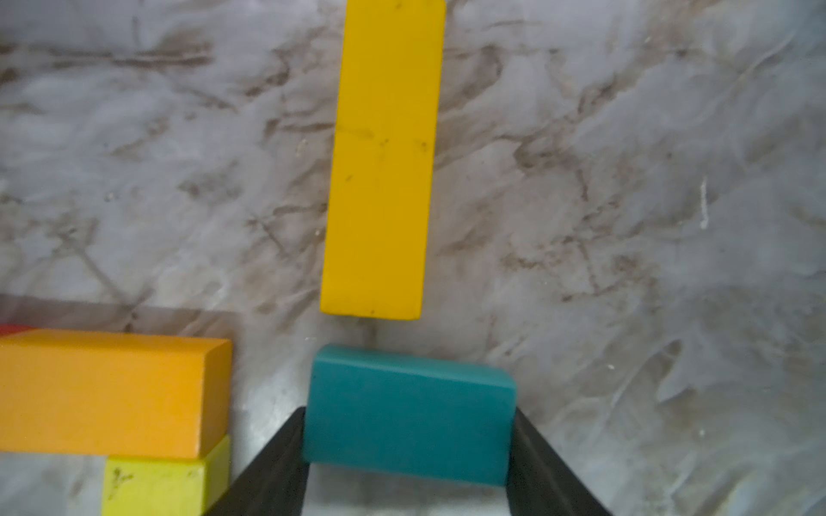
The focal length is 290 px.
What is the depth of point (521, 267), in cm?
10.2
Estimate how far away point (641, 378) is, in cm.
10.3
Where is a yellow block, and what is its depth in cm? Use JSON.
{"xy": [394, 31], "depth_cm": 8.6}
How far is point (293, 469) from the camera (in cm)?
8.0
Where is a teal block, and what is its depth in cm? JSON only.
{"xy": [402, 414], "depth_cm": 8.2}
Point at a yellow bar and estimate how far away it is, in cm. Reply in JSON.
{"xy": [147, 488], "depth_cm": 8.4}
